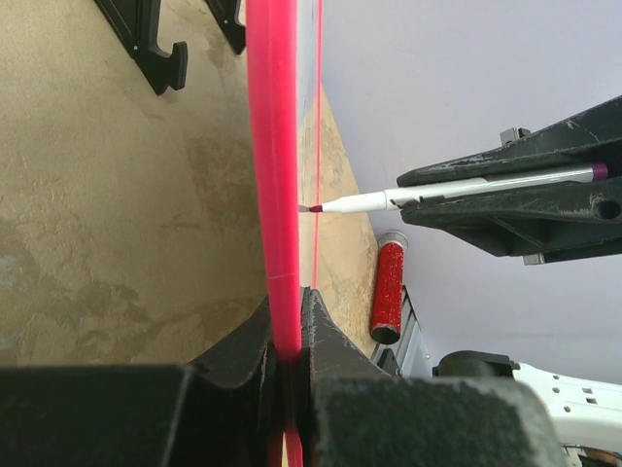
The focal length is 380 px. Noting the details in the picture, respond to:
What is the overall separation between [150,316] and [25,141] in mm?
108

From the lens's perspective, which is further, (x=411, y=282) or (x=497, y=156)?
(x=411, y=282)

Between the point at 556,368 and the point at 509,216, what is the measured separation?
638 millimetres

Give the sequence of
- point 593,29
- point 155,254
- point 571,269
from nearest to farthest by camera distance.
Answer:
point 155,254 < point 593,29 < point 571,269

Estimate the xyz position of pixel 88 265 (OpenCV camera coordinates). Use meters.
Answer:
(-0.117, 0.015, 0.192)

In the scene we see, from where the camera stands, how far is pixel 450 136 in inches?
23.95

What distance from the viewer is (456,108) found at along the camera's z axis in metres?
0.594

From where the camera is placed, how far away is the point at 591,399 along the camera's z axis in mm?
361

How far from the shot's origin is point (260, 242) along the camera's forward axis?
0.346m

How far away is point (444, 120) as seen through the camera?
1.983 feet

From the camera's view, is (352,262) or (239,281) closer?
(239,281)

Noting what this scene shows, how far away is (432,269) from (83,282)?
589 millimetres

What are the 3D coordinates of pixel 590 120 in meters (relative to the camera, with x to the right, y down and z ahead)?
(0.117, -0.050, 0.160)

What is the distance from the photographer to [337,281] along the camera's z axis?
1.519ft

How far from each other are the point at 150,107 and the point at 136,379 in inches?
10.31

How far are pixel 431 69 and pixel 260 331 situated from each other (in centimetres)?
60.3

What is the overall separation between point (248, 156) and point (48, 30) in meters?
0.176

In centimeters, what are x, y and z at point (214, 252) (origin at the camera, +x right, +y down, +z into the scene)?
(-7.6, 1.2, 27.9)

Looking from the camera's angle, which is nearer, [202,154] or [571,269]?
[202,154]

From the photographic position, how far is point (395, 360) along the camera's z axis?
533 mm

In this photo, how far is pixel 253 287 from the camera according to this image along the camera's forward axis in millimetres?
309

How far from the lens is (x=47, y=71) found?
0.200 m

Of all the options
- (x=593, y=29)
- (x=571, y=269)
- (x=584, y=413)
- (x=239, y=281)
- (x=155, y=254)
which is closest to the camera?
(x=155, y=254)
